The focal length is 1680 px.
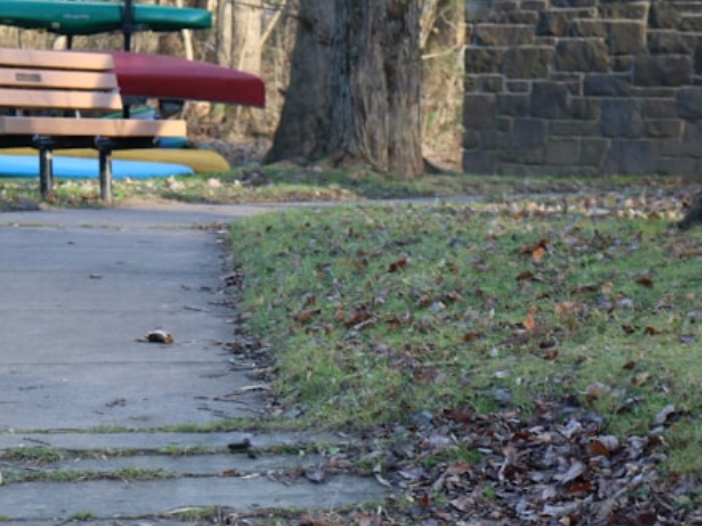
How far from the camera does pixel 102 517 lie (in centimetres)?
552

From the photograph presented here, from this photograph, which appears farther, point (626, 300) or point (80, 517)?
point (626, 300)

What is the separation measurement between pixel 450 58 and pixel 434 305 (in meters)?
22.1

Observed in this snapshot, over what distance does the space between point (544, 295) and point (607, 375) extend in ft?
5.36

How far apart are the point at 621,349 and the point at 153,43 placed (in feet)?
88.1

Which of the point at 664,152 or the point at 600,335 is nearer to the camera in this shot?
the point at 600,335

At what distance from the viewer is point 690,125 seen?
1891cm

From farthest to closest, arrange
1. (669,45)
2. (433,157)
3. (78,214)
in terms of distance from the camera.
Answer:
(433,157) → (669,45) → (78,214)

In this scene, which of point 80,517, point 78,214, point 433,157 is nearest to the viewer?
point 80,517

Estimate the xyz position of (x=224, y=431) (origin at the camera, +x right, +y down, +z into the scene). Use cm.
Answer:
(-48, 64, 639)

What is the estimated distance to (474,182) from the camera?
1713cm

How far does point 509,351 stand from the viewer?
23.0 feet

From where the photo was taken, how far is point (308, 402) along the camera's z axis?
6770mm

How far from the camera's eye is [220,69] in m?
21.4

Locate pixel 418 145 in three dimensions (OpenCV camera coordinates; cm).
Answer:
(69, -120, 1727)

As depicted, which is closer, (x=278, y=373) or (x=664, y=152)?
(x=278, y=373)

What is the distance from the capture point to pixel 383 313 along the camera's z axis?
791cm

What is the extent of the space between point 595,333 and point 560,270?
136 cm

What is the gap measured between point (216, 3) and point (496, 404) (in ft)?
85.5

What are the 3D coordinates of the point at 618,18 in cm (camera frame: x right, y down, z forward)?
(297, -273, 1905)

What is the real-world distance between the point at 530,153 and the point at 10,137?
7518 mm

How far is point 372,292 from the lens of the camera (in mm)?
8430

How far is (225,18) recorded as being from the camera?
99.0 feet
